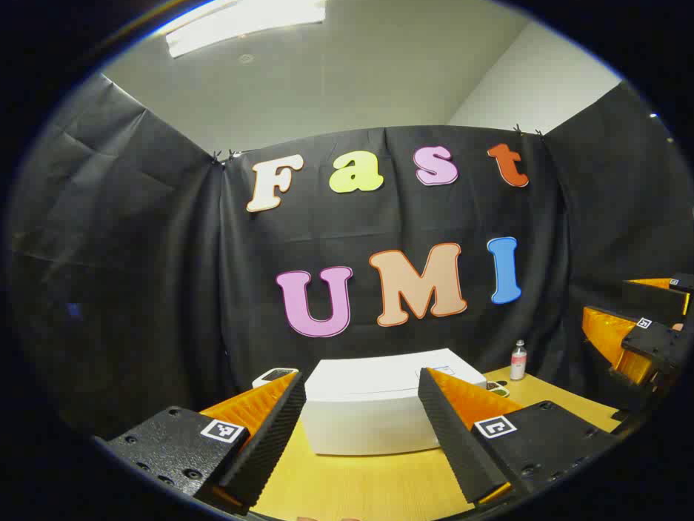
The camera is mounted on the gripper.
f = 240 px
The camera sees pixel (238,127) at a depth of 1197 millimetres.
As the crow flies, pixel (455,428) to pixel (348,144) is 1116 millimetres.
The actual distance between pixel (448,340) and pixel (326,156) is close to 1001 millimetres.
